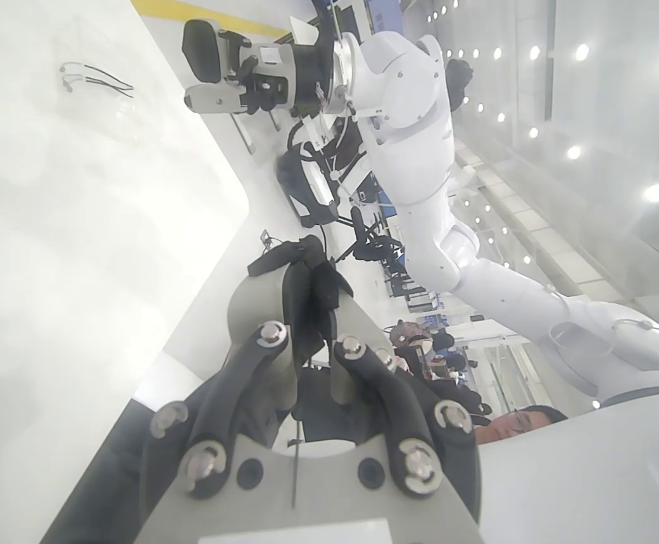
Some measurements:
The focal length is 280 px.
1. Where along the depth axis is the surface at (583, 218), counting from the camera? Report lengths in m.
About 4.60 m
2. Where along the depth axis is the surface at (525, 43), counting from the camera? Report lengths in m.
About 4.66 m
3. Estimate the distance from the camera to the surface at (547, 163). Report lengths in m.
About 4.95 m
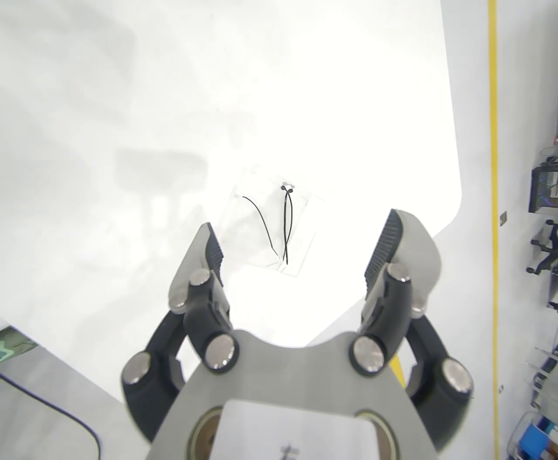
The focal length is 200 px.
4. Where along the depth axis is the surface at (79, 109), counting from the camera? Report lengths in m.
About 0.15 m
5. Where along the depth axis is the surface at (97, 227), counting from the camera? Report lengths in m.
About 0.17 m
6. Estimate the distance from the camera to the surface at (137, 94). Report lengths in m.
About 0.16 m
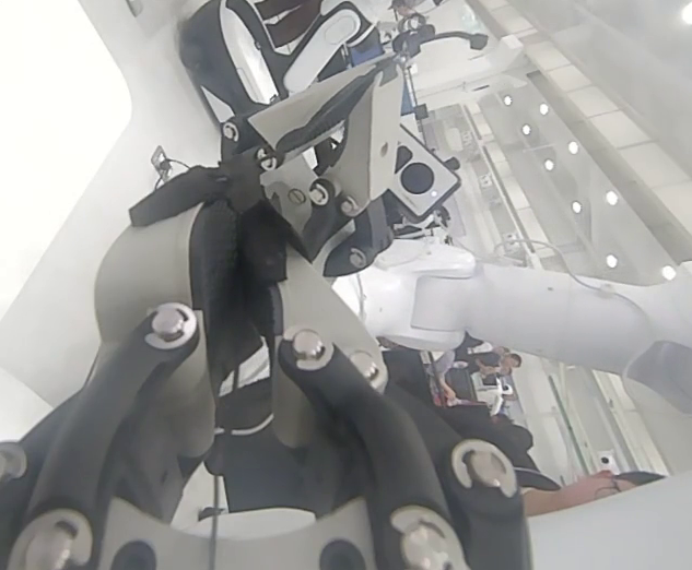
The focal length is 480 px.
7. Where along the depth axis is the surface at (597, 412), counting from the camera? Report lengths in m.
About 4.91 m
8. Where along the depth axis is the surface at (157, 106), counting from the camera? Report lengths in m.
About 1.83 m
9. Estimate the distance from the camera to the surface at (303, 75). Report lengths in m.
About 2.26 m
